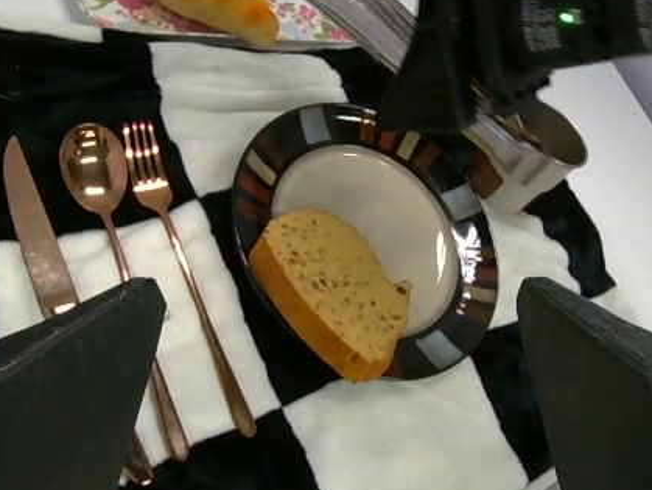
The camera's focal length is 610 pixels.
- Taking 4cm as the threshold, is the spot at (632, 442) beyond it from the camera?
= yes
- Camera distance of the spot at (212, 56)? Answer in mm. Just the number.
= 455
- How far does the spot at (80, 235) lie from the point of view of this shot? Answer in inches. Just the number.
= 14.5
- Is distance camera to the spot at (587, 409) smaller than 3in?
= no
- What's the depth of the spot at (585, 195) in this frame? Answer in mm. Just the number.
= 633
